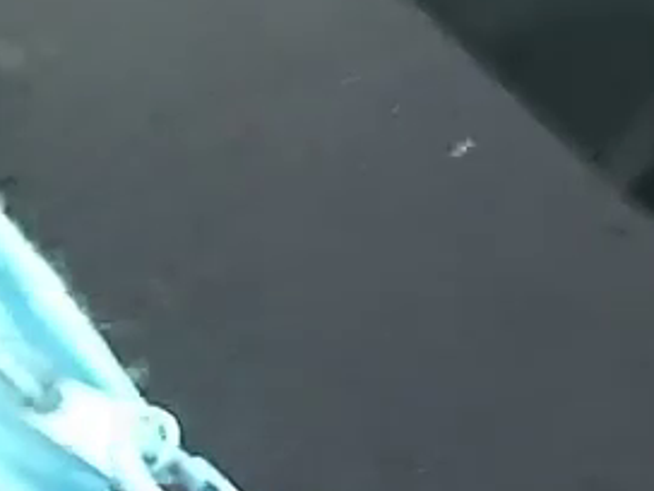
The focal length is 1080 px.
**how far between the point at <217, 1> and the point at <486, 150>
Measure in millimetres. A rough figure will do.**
125 mm.

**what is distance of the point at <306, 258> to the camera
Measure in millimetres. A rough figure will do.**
388 mm.

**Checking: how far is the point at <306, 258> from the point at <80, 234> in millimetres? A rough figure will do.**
78 mm.

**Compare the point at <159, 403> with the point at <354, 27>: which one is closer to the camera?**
The point at <159, 403>.

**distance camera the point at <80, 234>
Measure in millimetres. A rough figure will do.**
368 mm.

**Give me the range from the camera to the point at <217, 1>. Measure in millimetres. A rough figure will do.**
457 mm.

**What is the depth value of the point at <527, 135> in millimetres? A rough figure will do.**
462 mm.

